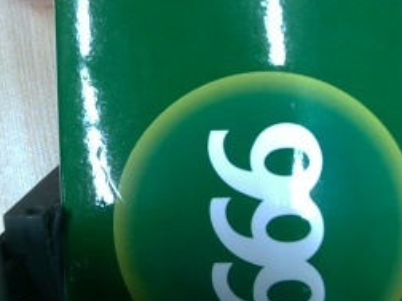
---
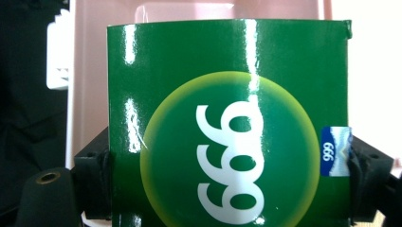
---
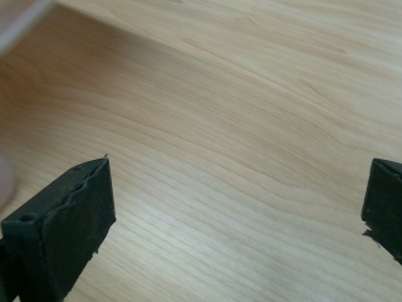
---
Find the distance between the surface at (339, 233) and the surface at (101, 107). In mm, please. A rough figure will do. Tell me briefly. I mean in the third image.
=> Best guess: 195 mm.
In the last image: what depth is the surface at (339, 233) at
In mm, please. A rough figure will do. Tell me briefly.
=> About 163 mm.
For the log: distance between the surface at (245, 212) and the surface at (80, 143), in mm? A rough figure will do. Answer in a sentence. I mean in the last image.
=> I'd say 129 mm.
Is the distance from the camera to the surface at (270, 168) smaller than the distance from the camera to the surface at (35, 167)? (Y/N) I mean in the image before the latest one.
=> Y.
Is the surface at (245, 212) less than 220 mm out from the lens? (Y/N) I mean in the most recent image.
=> Y.
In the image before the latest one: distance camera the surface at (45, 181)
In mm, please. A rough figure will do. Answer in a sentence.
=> It's 62 mm away.
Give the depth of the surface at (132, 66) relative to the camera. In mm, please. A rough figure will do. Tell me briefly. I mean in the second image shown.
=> Estimated at 66 mm.
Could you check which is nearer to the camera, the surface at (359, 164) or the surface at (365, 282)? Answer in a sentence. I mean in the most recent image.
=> Pretty sure it's the surface at (365, 282).
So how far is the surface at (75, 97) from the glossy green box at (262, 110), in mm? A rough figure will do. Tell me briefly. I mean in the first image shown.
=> Best guess: 35 mm.
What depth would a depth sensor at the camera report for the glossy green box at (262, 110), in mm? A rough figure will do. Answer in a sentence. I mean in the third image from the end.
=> I'd estimate 64 mm.
